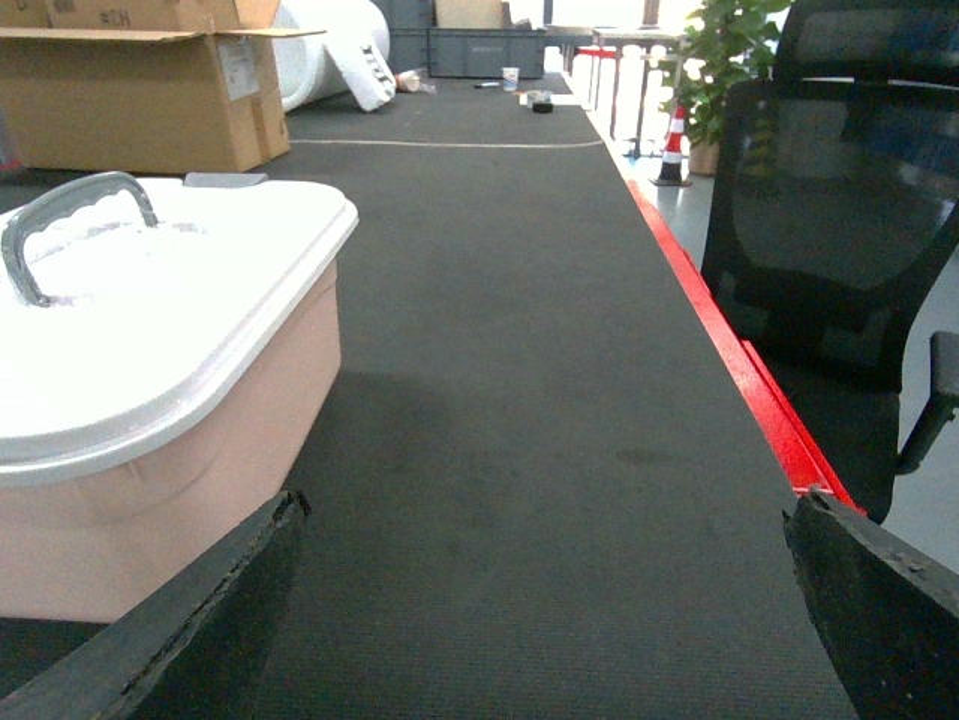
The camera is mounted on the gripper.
Q: In gripper-forward terms, how far away is the handle at pixel (57,203) from the tips? Measure in centimeters. Digits only.
A: 24.3
Q: For the handle at pixel (57,203), what's the left/right correction for the gripper? Measure in centimeters. Digits only. Use signs: + is left.
A: 24.5
